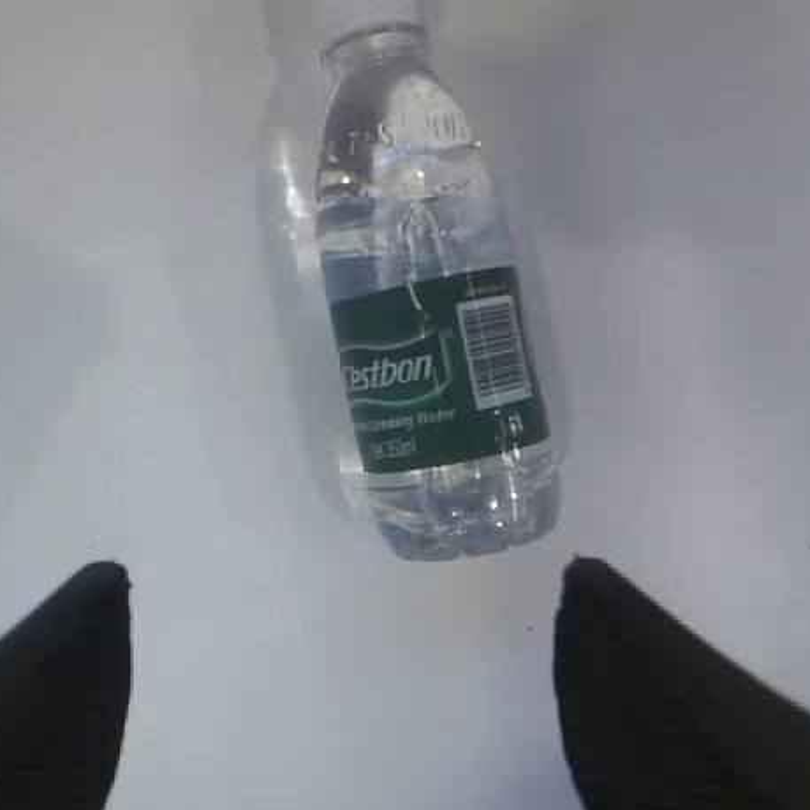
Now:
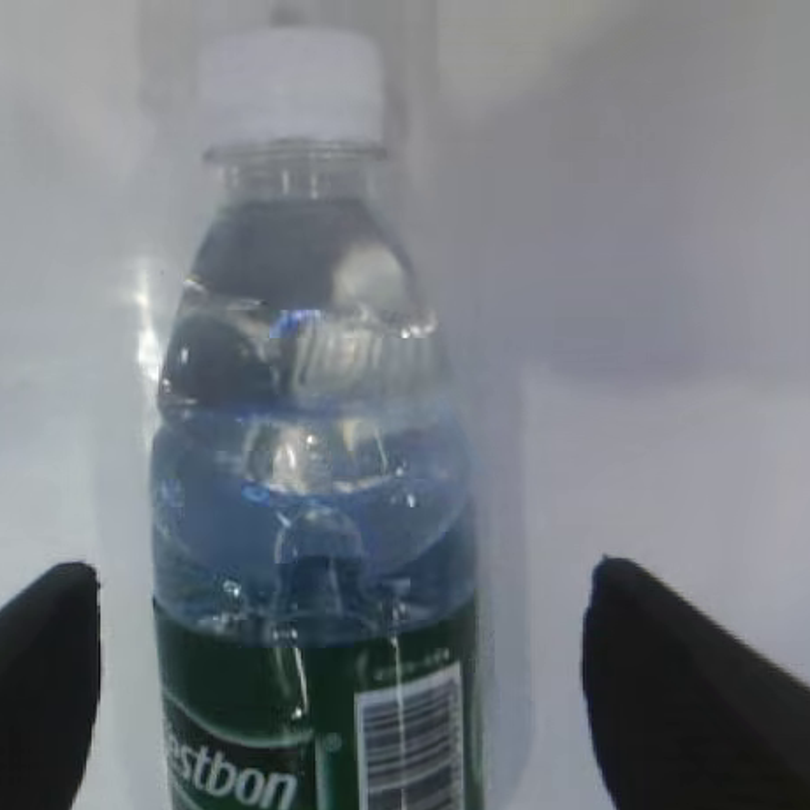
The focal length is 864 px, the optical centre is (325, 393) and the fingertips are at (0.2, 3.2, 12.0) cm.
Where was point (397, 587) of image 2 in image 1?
[467, 249]
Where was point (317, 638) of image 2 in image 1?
[429, 275]
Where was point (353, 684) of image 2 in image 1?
[454, 298]
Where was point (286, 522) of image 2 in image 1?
[401, 220]
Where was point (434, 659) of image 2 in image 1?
[496, 288]
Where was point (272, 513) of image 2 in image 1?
[392, 212]
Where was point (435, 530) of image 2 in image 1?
[483, 224]
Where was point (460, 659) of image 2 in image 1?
[511, 294]
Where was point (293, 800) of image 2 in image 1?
[431, 368]
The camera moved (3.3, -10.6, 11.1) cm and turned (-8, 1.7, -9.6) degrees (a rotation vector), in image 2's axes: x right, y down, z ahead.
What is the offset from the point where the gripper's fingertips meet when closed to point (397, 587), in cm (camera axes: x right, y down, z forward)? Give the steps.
Match in image 1: (467, 249)
Lens distortion: small
With the camera's turn undone = (467, 249) rotated by (8, -1.7, 9.6) degrees = (478, 148)
Disparity in y = 148 − 587 = -439 px
Pixels from centre = 148 − 393 = -245 px
Depth = (focal length × move down − pixels from centre × move ahead) ÷ disparity = (864 × (-10.6) − (-245) × 11.1) ÷ (-439) = (-9158.4 − (-2719.5)) ÷ (-439) = -6438.9 ÷ (-439) = 14.7 cm
Right of the camera = (x − centre x) × depth ÷ focal length = (397 − 325) × 14.7 ÷ 864 = 1.2 cm
Down from the camera = (y − centre y) × depth ÷ focal length = (587 − 393) × 14.7 ÷ 864 = 3.3 cm
Offset = (right, down, depth) − fingertips = (1.2, 3.3, 14.7) − (0.2, 3.2, 12.0) = (1.0, 0.1, 2.7) cm
Is that point where the fingertips would close? no
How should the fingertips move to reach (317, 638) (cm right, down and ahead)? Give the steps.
Match in image 1: (429, 275)
Lens distortion: small
With the camera's turn undone = (429, 275) rotated by (8, -1.7, 9.6) degrees = (435, 168)
Disparity in y = 168 − 638 = -470 px
Pixels from centre = 168 − 393 = -225 px
Depth = (focal length × move down − pixels from centre × move ahead) ÷ disparity = (864 × (-10.6) − (-225) × 11.1) ÷ (-470) = (-9158.4 − (-2497.5)) ÷ (-470) = -6660.9 ÷ (-470) = 14.2 cm
Right of the camera = (x − centre x) × depth ÷ focal length = (317 − 325) × 14.2 ÷ 864 = -0.1 cm
Down from the camera = (y − centre y) × depth ÷ focal length = (638 − 393) × 14.2 ÷ 864 = 4.0 cm
Offset = (right, down, depth) − fingertips = (-0.1, 4.0, 14.2) − (0.2, 3.2, 12.0) = (-0.3, 0.8, 2.2) cm
Is that point where the fingertips would close? no
